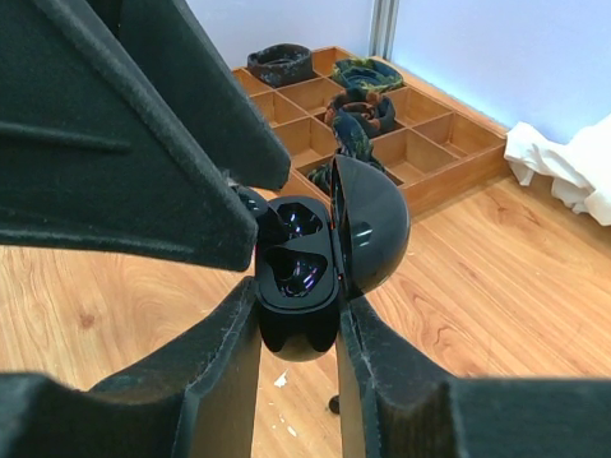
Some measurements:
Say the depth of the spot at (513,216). Approximately 21.6 inches
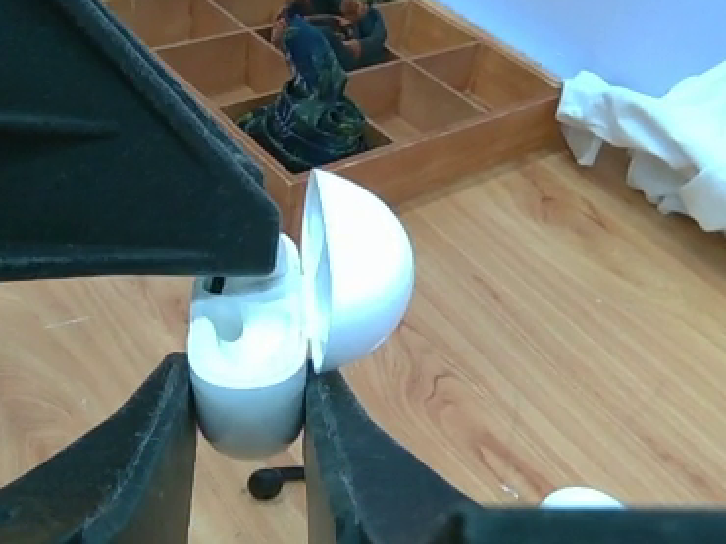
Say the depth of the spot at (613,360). Approximately 17.6 inches
